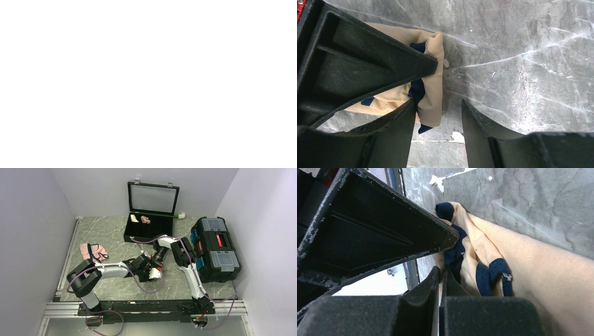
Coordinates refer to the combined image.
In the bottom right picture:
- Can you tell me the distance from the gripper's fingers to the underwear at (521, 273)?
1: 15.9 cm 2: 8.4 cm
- 2
